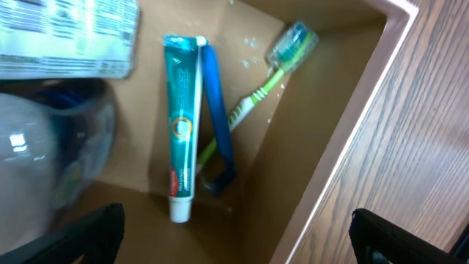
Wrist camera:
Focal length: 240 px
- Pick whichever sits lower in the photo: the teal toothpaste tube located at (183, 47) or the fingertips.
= the fingertips
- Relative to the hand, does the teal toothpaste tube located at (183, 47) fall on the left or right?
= left
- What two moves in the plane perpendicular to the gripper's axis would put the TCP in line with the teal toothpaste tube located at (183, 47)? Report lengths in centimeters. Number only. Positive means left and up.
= 4.0, 5.1
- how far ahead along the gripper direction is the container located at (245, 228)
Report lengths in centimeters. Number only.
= 7.1
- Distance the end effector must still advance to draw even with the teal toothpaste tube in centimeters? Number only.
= 12.2
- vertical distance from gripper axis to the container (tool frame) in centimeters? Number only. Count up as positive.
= -8.5
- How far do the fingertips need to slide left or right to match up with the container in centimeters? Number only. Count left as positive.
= -0.9
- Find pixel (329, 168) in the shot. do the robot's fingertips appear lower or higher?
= lower
